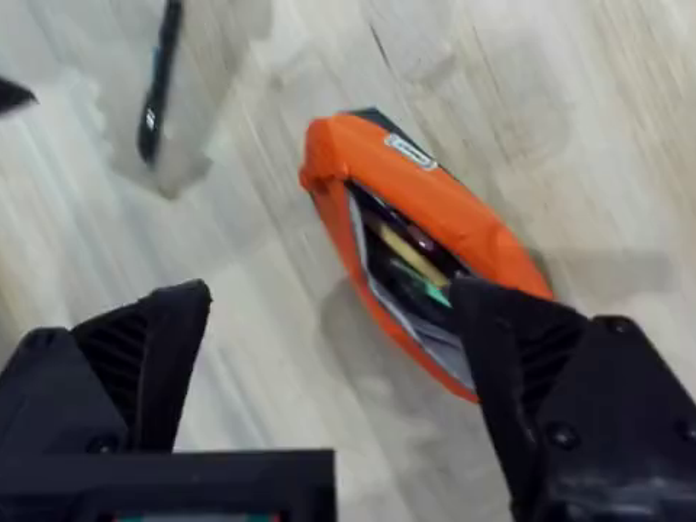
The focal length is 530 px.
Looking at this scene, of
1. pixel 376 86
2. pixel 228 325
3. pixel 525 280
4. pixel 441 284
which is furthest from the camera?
pixel 228 325

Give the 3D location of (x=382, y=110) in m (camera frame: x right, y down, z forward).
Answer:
(0.026, -0.115, 0.404)

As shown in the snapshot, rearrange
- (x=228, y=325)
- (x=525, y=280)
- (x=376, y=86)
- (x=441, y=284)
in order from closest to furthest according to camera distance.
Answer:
(x=525, y=280) → (x=441, y=284) → (x=376, y=86) → (x=228, y=325)

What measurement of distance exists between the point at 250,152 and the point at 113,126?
0.122 metres

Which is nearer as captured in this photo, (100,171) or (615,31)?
(615,31)

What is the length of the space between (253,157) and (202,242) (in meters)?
0.083

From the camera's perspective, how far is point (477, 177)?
398 millimetres

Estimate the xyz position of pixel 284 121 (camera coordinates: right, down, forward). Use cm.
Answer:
(-5.0, -11.1, 41.5)

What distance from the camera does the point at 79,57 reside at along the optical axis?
1.426 feet

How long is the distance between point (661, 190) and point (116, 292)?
43.4 centimetres

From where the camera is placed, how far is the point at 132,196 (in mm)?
441

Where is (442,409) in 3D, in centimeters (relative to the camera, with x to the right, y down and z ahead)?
(7.4, 11.6, 41.9)

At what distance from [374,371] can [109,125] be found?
30.1cm

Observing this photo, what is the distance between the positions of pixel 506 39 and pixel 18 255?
445 mm

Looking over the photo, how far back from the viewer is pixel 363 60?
40.2cm

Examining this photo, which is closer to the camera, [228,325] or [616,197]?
[616,197]

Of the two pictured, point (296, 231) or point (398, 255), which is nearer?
point (398, 255)

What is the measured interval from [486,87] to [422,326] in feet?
0.595

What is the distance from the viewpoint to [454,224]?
12.48 inches

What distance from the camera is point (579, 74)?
382 mm

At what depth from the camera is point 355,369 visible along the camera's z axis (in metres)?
0.427

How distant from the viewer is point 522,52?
386 mm

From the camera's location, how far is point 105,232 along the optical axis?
0.448m
